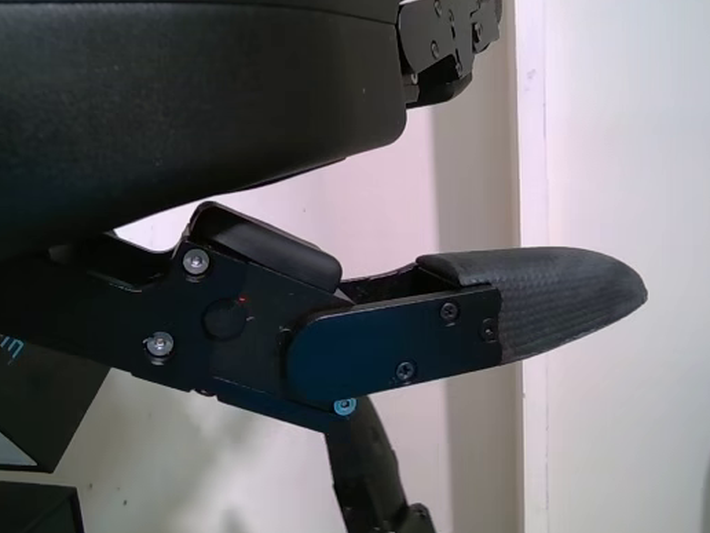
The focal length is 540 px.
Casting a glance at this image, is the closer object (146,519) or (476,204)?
(146,519)

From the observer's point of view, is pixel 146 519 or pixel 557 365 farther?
pixel 557 365

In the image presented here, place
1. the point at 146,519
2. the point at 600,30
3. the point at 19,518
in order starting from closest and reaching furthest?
the point at 19,518, the point at 146,519, the point at 600,30

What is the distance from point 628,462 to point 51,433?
624 millimetres

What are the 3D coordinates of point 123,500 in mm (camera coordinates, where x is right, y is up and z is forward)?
(-117, -118, 274)

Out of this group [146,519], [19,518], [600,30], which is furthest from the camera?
[600,30]

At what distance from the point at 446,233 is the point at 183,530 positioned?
1.332 ft

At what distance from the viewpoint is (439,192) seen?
605mm

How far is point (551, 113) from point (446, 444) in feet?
1.257

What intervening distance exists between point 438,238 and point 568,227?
14.0 cm

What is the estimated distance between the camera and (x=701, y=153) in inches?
22.39

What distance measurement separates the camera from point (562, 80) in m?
0.557

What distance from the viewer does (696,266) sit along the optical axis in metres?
0.588

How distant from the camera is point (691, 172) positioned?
57.2cm

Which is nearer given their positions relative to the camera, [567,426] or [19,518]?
[19,518]

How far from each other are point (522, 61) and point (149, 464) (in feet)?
1.647

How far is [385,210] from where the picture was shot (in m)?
0.608

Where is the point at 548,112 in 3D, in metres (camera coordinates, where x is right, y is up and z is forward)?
(0.204, 0.162, 0.563)

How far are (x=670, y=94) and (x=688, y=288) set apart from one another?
210 millimetres

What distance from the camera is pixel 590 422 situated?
616 mm

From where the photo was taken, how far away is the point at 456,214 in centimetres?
60.9

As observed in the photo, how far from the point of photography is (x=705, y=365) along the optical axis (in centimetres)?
60.6

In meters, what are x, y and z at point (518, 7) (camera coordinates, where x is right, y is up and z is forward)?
(0.168, 0.267, 0.545)
